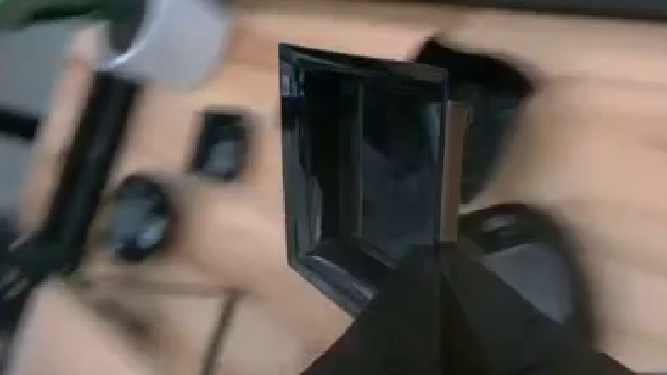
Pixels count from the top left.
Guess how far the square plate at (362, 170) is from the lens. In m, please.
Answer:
0.135 m
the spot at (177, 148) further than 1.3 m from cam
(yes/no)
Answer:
no
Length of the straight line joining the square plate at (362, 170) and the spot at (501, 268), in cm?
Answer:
19.6 cm
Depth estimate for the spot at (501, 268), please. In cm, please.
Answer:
30.4 cm
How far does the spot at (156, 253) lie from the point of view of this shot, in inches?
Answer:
20.1 in
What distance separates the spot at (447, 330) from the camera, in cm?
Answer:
8.5 cm
